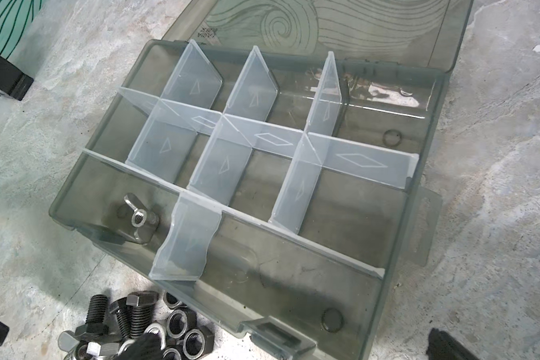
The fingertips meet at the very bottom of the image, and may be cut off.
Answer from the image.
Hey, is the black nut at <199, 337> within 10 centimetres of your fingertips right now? No
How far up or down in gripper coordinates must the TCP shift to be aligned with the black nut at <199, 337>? The gripper's vertical error to the black nut at <199, 337>, expressed in its own frame, is 10.9 centimetres down.
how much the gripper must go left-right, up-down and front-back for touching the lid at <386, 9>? 9.8 centimetres right, 11.9 centimetres up and 25.3 centimetres forward, gripper frame.
